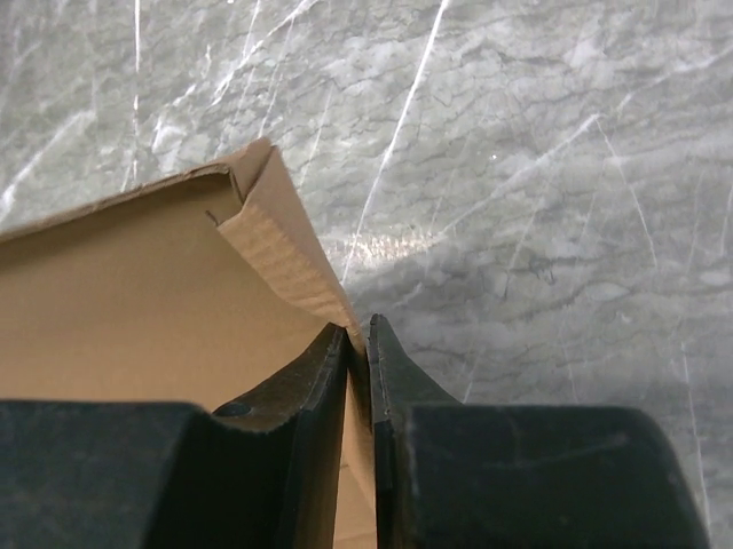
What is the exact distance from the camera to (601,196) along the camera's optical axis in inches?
7.48

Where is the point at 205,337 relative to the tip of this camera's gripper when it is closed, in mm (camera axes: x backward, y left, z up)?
(-13, 56, -5)

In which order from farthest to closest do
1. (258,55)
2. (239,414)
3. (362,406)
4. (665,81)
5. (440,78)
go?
1. (258,55)
2. (440,78)
3. (665,81)
4. (362,406)
5. (239,414)

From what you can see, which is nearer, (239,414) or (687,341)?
(239,414)

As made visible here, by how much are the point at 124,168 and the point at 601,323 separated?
10.95 inches

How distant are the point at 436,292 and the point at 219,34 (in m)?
0.195

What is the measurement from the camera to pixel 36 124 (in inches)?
11.90

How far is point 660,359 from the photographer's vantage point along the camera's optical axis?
0.180 meters

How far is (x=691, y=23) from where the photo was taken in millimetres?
183

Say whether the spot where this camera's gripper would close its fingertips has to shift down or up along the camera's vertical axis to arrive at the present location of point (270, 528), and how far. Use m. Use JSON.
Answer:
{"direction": "down", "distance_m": 0.017}

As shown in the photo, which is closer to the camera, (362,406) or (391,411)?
(391,411)

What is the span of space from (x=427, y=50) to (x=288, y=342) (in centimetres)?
15.6

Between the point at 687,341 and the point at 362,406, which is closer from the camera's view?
the point at 362,406

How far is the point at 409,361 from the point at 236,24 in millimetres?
238

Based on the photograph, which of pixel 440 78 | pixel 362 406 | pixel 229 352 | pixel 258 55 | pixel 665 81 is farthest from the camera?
pixel 258 55

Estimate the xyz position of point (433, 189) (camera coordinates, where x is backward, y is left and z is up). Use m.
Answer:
(-0.213, -0.028, 0.039)

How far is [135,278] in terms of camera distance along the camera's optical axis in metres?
0.151

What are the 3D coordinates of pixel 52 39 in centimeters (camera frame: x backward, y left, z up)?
(-30.2, 21.9, 15.8)

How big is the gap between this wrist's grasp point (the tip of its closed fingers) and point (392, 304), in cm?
6.9

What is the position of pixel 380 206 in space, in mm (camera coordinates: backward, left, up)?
(-221, -3, 32)

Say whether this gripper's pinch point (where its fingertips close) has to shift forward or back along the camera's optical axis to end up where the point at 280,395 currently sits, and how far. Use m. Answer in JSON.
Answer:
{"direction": "back", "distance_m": 0.066}

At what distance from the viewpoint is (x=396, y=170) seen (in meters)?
0.219

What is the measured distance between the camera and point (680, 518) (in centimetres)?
2.9

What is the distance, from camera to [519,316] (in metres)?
0.198

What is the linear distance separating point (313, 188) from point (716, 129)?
7.01 inches

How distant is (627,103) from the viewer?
18.9cm

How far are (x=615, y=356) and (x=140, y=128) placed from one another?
0.939 ft
